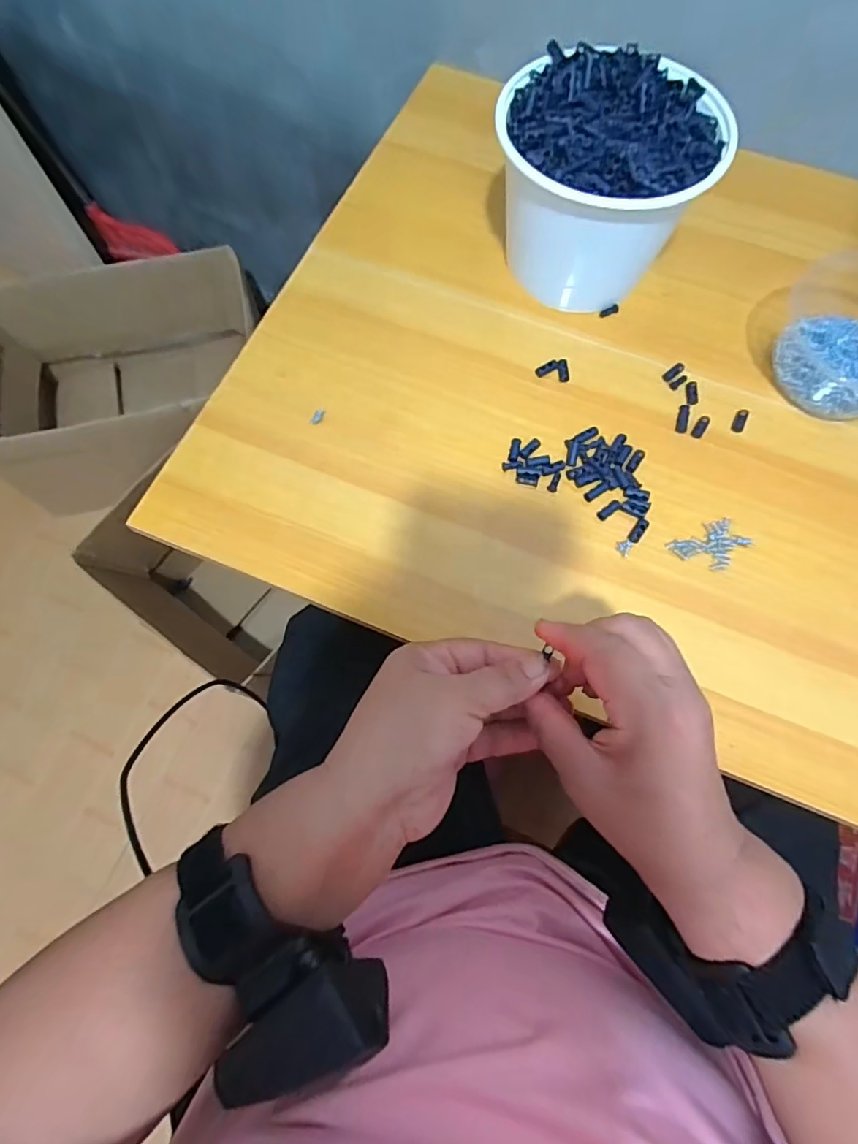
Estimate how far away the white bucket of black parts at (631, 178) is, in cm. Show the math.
Opposite edges: (604, 46), (603, 314)
True span ≈ 21.6 cm
Span in pixels = sqrt((604 - 603)^2 + (314 - 46)^2) = 268 px
Focal length ≈ 540 px
Distance from the camera = focal length * true span / span in pixels = 540 * 21.6 / 268 = 43.5 cm
